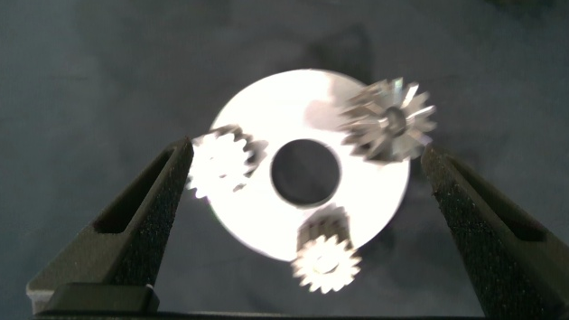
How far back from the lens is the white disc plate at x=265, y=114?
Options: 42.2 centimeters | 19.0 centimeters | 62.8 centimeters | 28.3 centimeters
19.0 centimeters
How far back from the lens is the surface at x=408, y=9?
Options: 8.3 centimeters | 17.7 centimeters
17.7 centimeters
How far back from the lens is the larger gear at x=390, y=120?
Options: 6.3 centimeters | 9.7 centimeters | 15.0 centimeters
15.0 centimeters
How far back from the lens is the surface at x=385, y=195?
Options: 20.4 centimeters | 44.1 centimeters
20.4 centimeters
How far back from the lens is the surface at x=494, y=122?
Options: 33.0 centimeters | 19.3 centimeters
19.3 centimeters
